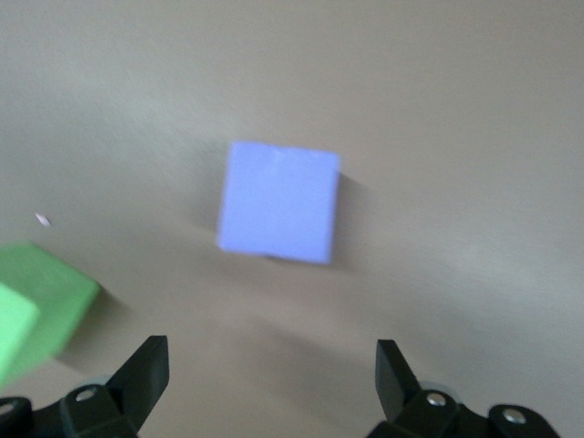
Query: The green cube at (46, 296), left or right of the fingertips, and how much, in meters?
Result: 0.136 m to the left.
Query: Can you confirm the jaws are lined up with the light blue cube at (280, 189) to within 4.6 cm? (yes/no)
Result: No.
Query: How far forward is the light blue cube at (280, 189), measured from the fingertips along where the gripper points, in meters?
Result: 0.035 m.
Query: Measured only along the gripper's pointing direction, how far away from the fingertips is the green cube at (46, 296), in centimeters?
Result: 4.3 cm.
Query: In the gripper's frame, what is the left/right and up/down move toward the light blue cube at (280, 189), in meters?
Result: 0.003 m to the right; 0.078 m up.
